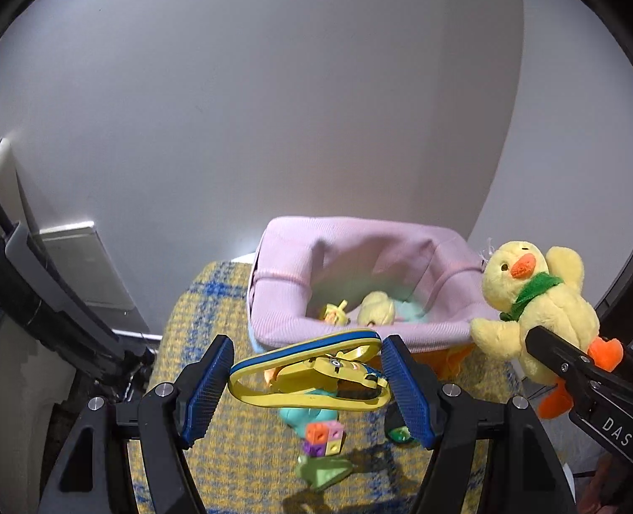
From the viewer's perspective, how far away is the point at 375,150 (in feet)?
1.351

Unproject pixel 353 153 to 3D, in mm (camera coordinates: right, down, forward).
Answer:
(64, -178, 415)

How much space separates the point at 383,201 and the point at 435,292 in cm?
21.6

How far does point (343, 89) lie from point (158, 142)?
12.92 inches

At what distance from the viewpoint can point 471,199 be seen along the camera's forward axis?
0.476m

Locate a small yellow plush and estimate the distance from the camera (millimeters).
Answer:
[377,309], 341 millimeters

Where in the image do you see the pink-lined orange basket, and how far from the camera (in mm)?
(285, 290), 256 mm

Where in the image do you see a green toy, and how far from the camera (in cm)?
(323, 470), 19.7 cm

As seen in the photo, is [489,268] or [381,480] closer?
[489,268]

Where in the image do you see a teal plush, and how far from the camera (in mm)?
(306,416), 251 mm

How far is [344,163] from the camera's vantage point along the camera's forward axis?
427mm

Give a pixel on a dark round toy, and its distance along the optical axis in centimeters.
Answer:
(398,432), 23.5 centimeters

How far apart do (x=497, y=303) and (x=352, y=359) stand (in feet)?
0.385

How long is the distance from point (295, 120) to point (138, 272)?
1.757ft

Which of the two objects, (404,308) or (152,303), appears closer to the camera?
(404,308)

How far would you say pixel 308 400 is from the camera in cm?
10.2

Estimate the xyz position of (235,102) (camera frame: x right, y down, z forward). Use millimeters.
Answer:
(-126, -250, 343)

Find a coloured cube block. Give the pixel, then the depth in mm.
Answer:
(325, 437), 235 mm

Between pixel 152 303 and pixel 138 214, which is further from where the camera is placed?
pixel 152 303

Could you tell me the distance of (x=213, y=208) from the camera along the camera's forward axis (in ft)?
1.532

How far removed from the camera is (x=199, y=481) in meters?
0.190

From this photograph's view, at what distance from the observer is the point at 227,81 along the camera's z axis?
31.7 cm

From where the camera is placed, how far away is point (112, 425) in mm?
47
